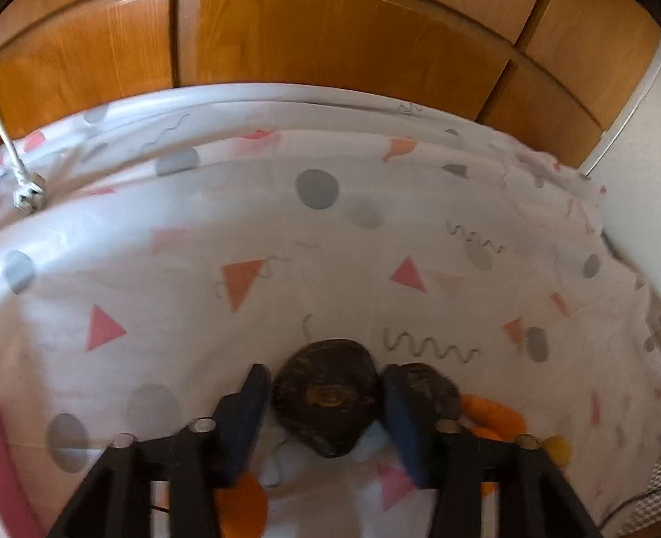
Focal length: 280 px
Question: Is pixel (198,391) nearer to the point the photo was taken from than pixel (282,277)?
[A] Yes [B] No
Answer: [A] Yes

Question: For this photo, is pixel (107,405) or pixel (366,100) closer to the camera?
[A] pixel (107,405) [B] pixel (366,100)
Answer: [A] pixel (107,405)

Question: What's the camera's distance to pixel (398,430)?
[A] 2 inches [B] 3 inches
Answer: [B] 3 inches

